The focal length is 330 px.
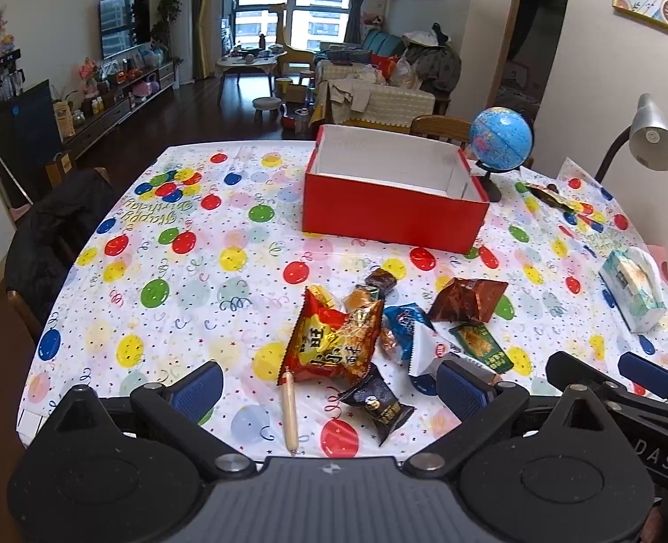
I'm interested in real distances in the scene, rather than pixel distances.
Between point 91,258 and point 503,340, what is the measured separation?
653 mm

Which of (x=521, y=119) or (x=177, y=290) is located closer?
(x=177, y=290)

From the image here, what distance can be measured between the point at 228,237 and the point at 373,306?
27.5 cm

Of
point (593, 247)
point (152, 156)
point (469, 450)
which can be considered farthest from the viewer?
point (152, 156)

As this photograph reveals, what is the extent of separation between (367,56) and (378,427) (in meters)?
3.118

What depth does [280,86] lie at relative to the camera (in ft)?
10.876

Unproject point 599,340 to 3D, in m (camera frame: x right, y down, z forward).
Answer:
(0.450, 0.111, 0.420)

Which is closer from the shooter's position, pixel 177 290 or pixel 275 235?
pixel 177 290

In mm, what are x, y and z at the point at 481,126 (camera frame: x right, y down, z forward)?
(305, -303, 594)

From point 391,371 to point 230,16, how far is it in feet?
17.960

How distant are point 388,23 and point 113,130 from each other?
141.61 inches

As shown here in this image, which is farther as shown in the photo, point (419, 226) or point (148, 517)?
point (419, 226)

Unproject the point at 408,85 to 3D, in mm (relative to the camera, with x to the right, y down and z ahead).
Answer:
(517, -1299, 2022)

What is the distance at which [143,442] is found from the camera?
5.7 centimetres

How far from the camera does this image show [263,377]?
349 mm

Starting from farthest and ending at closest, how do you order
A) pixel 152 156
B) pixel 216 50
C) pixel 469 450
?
pixel 216 50 → pixel 152 156 → pixel 469 450

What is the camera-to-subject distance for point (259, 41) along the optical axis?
3449 mm

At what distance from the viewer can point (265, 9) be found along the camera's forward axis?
3.720 m

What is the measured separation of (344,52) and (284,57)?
5.734ft

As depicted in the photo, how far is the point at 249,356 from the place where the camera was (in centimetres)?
36.5

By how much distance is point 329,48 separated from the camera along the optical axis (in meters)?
3.753

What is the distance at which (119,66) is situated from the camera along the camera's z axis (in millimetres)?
2577

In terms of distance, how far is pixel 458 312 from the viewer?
41.4 centimetres
